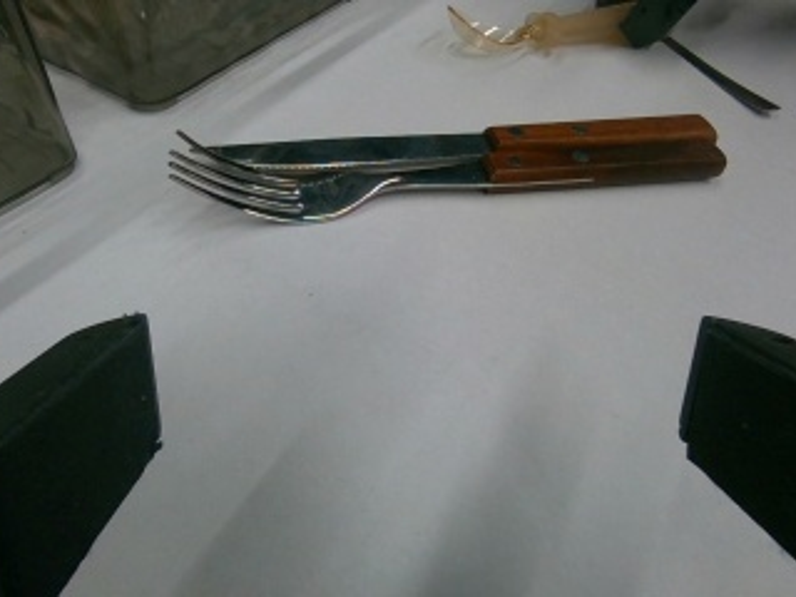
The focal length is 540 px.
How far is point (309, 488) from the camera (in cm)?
12.5
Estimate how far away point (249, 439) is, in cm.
13.1
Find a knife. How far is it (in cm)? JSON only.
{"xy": [411, 152], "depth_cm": 19.4}
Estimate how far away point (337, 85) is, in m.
0.228
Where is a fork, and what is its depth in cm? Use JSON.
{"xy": [317, 197], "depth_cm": 18.1}
